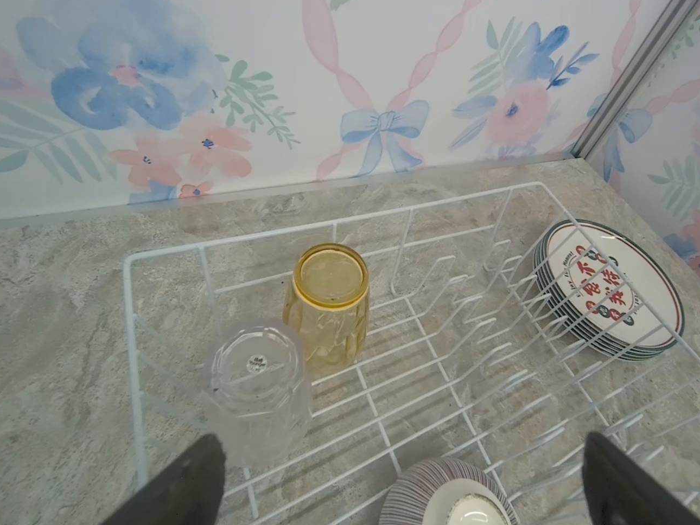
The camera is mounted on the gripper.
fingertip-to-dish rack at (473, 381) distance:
13.1 in
